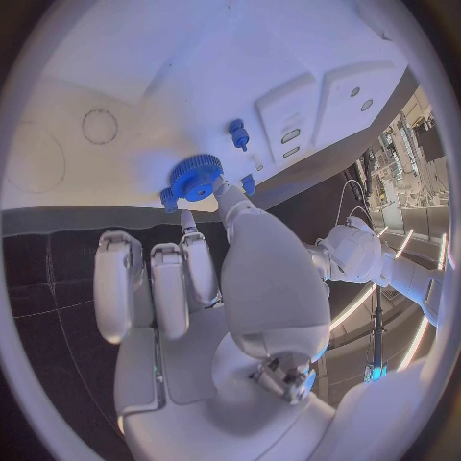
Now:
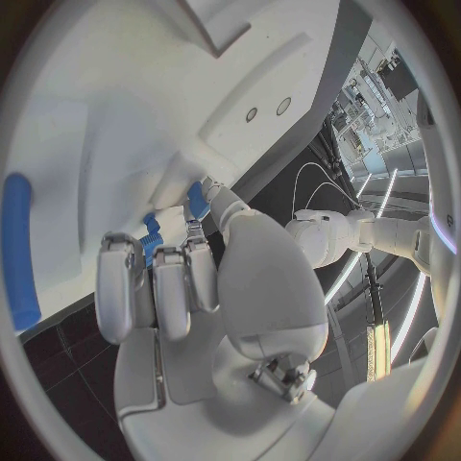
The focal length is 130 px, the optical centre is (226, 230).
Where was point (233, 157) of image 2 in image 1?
[324, 122]
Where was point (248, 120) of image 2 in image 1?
[350, 95]
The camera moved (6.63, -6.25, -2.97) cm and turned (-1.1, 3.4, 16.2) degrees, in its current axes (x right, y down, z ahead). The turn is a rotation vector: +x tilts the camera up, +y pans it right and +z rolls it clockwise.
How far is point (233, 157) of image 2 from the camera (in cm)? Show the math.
Same point in image 1: (324, 122)
Lens distortion: too large to triangulate
Depth: about 13.9 cm
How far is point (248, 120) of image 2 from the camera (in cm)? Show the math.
Same point in image 1: (350, 95)
Lens distortion: too large to triangulate
Depth: about 9.9 cm
